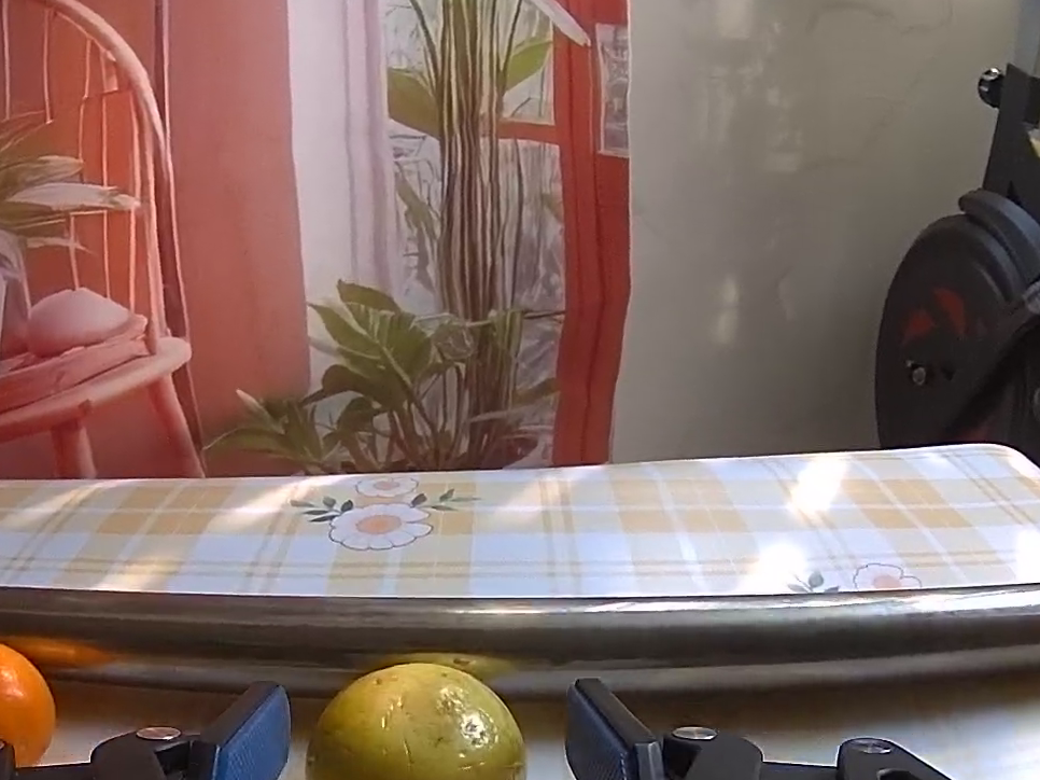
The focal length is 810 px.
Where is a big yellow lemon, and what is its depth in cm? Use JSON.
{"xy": [418, 763], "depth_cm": 15.0}
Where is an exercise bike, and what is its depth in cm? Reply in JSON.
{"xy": [1003, 339], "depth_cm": 73.6}
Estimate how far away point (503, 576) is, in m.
0.268
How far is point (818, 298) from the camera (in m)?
1.173
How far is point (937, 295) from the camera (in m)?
0.914
